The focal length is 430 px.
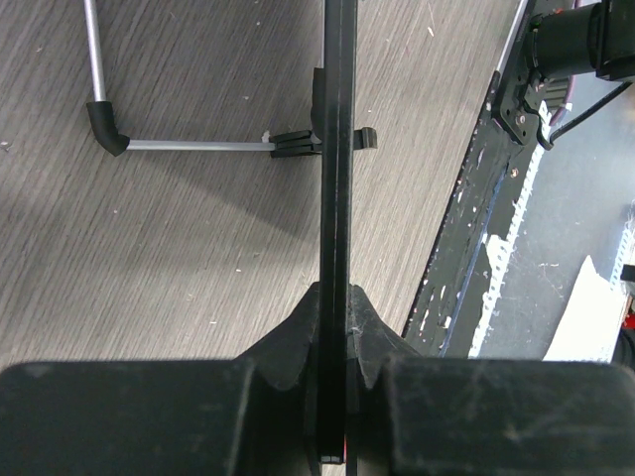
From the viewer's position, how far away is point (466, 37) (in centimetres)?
38.1

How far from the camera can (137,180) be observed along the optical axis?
0.745 feet

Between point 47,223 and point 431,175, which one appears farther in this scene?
point 431,175

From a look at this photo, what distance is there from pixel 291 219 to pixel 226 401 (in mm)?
257

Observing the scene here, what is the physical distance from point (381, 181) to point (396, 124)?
4.8 centimetres

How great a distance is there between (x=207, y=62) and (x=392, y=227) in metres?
0.186

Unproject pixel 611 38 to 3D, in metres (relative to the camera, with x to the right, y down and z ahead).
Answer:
(0.256, -0.174, 0.357)

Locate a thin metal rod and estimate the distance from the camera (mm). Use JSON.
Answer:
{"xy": [188, 145], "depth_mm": 239}

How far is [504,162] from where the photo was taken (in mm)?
440

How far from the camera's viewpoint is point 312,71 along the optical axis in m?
0.284

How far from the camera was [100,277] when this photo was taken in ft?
0.727

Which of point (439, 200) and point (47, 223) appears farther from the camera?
point (439, 200)

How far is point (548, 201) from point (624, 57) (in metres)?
0.196

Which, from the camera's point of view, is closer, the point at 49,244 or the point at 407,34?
the point at 49,244

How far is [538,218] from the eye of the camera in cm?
50.3

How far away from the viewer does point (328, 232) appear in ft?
0.269

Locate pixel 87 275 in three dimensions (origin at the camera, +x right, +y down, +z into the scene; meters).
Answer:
(-0.114, 0.019, 0.218)

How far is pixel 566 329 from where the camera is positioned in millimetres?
598
